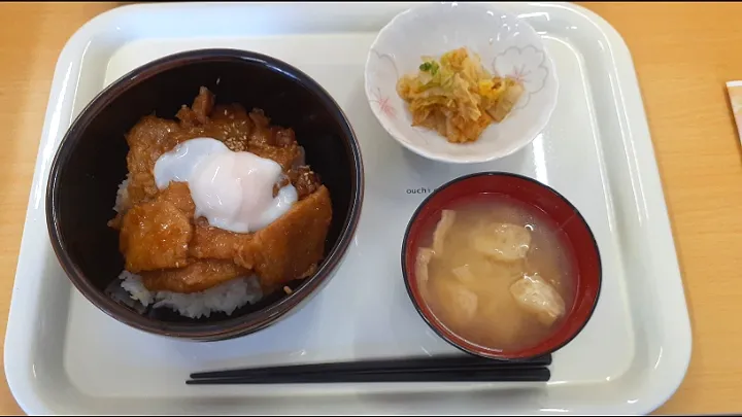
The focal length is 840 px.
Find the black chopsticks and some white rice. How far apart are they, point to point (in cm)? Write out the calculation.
Black chopsticks: pixel (386, 371), depth ≈ 48.0 cm
White rice: pixel (176, 300), depth ≈ 47.8 cm
Difference across the image ≈ 12.7 cm
Depth difference = 48.0 - 47.8 = 0.2 cm
Distance = sqrt(difference across the image^2 + depth difference^2) = sqrt(12.7^2 + 0.2^2) = 12.7 cm
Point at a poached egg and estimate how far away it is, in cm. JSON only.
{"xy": [227, 184], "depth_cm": 47.9}
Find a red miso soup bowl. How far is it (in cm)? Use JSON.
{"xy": [569, 244], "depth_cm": 49.5}
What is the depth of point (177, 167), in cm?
49.0
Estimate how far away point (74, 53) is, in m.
0.569
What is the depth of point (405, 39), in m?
0.565
